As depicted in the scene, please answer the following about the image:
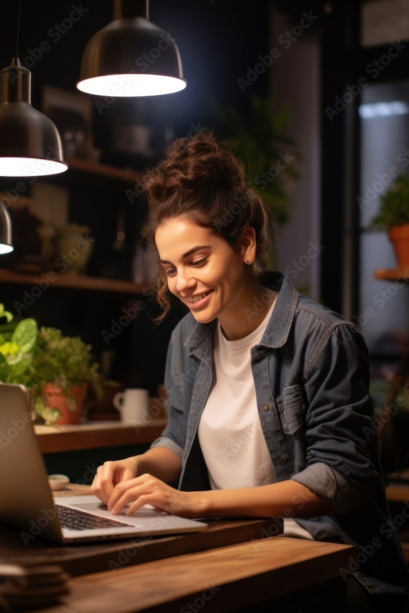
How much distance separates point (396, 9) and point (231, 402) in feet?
13.4

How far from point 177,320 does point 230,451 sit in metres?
3.10

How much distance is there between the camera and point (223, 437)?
1.74m

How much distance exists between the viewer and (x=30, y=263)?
362 centimetres

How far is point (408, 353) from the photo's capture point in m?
3.56

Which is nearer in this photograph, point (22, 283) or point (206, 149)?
point (206, 149)

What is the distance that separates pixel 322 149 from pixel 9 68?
12.0 ft

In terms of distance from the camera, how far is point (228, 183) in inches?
71.0

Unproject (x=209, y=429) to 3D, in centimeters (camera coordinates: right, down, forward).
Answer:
(1, 28, 177)

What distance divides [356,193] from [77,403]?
2.75 meters

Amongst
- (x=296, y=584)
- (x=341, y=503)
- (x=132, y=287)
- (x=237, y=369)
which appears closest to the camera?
(x=296, y=584)

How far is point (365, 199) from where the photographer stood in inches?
202

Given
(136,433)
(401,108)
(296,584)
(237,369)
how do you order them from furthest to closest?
(401,108) > (136,433) > (237,369) > (296,584)

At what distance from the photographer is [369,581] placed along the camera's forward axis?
1.53 metres

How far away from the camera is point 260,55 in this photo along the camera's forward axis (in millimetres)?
5331

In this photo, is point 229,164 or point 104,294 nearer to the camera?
point 229,164

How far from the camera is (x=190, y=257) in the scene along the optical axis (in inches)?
66.7

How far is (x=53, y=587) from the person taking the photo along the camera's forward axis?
93cm

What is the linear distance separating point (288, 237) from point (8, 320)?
290 cm

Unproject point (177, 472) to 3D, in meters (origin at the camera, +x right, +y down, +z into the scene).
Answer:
(-0.07, 0.40, 1.87)

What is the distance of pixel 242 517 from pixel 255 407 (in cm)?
38

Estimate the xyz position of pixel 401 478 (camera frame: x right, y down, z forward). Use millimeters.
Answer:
(908, 792, 3619)

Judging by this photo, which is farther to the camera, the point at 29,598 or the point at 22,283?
the point at 22,283
